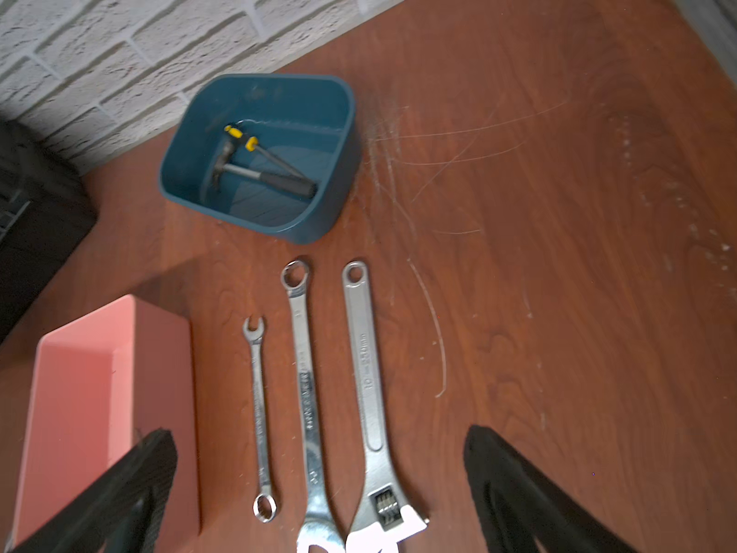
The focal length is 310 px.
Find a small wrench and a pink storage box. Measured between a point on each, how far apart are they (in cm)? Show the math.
Small wrench: at (264, 502), depth ≈ 29.0 cm
Pink storage box: at (114, 363), depth ≈ 40.1 cm
Offset in the image plane ≈ 23.4 cm
Depth offset = 40.1 − 29.0 = 11.1 cm
Straight-line distance = √(offset in the image plane² + depth offset²) = √(23.4² + 11.1²) = 25.9 cm
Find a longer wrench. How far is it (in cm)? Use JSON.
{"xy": [319, 532], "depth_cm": 25.9}
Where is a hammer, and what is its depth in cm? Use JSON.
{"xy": [301, 187], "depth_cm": 35.6}
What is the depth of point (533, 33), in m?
0.316
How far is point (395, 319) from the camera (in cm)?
28.8
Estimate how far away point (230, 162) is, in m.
0.431
